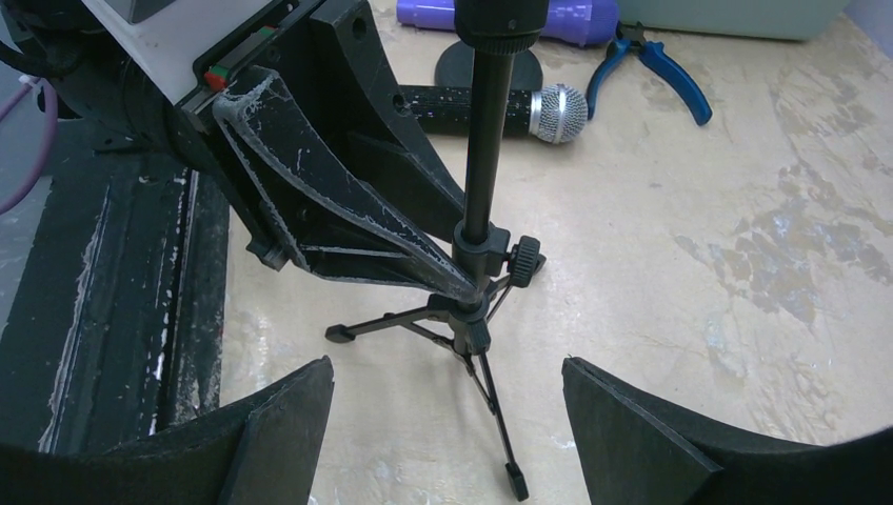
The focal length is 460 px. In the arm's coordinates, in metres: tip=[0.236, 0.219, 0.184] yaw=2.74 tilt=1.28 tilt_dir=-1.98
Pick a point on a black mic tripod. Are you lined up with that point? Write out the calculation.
Black mic tripod: pixel (500, 25)
Where the gripper would land if it went straight down: (444, 452)
Offset right in the image ≈ 0.012 m
Offset up in the image ≈ 0.054 m
Image right, in the arm's axes = (cos(yaw), sin(yaw)) = (cos(2.74), sin(2.74)) = (-0.920, 0.391)
Image up, in the arm's axes = (-sin(yaw), cos(yaw)) = (-0.391, -0.920)
Move = offset right × image right + offset up × image up = 0.012 × (-0.920, 0.391) + 0.054 × (-0.391, -0.920) = (-0.032, -0.045) m
New position = tip + move = (0.236, 0.219) + (-0.032, -0.045) = (0.204, 0.174) m
Length of the move = √((-0.032)² + (-0.045)²) = 0.055 m
Lined up (within 0.02 m)? 0.055 ≥ 0.02, so no
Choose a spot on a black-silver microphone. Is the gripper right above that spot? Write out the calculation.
Black-silver microphone: pixel (547, 110)
Where the gripper would land if it went straight down: (444, 452)
Offset right in the image ≈ 0.088 m
Offset up in the image ≈ 0.262 m
Image right, in the arm's axes = (cos(yaw), sin(yaw)) = (cos(2.74), sin(2.74)) = (-0.920, 0.391)
Image up, in the arm's axes = (-sin(yaw), cos(yaw)) = (-0.391, -0.920)
Move = offset right × image right + offset up × image up = 0.088 × (-0.920, 0.391) + 0.262 × (-0.391, -0.920) = (-0.183, -0.207) m
New position = tip + move = (0.236, 0.219) + (-0.183, -0.207) = (0.053, 0.012) m
Length of the move = √((-0.183)² + (-0.207)²) = 0.276 m
Lined up (within 0.02 m)? 0.276 ≥ 0.02, so no
